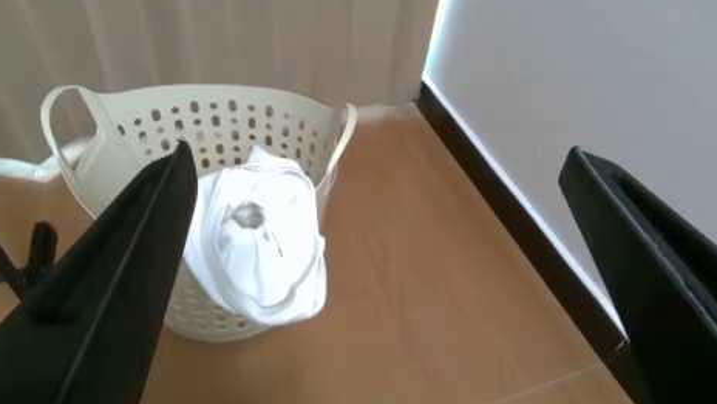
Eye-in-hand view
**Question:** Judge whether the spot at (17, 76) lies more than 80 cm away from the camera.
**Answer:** Yes

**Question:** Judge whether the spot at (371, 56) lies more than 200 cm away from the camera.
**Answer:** No

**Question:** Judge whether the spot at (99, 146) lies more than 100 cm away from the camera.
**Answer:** No

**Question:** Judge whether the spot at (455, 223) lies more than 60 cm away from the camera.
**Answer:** Yes

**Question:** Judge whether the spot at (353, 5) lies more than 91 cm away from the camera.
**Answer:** Yes

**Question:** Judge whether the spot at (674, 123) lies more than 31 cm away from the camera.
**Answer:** Yes

